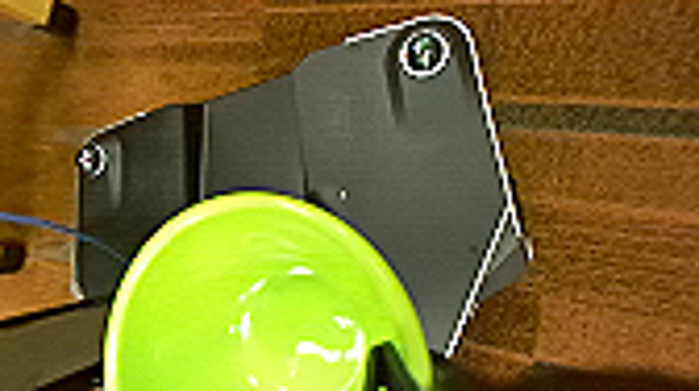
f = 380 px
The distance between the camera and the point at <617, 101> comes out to 0.607 m.
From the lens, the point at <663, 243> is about 0.580 m away.
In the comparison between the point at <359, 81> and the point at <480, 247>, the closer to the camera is the point at <480, 247>.
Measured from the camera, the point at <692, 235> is 0.569 m away.
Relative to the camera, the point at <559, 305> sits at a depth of 0.622 m.
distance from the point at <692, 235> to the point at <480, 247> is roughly 0.420 m
